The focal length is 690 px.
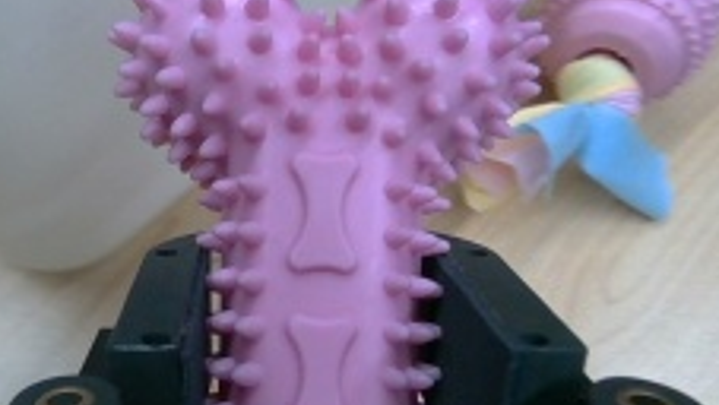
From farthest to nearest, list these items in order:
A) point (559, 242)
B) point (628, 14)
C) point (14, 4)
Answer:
point (559, 242) > point (628, 14) > point (14, 4)

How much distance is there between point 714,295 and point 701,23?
0.090 metres

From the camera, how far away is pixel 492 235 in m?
0.251

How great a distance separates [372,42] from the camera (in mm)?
91

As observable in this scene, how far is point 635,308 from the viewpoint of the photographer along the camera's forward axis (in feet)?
0.812

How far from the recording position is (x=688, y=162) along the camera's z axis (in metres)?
0.275

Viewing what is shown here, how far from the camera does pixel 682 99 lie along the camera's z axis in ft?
0.938

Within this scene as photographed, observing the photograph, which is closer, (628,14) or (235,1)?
(235,1)

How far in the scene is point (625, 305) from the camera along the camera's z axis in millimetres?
248

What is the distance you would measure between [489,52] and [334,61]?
0.066 feet

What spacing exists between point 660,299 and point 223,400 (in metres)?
0.205

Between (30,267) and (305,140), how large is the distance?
157 mm

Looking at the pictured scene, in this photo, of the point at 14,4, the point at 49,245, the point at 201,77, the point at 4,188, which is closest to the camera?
the point at 201,77

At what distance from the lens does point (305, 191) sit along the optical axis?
0.280ft

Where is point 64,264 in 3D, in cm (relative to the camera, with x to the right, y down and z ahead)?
(-9.5, 2.0, 21.0)

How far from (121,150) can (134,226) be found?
0.151 feet

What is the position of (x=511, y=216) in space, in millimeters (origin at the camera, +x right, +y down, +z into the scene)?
(52, 6, 255)

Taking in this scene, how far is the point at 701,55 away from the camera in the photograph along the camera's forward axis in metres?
0.243

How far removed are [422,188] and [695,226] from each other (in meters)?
0.205

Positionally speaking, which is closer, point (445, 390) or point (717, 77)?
point (445, 390)

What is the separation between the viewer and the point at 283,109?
0.288 feet

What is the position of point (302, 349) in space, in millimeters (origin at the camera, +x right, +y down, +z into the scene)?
(-7, 18, 81)

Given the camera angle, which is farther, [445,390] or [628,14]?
[628,14]
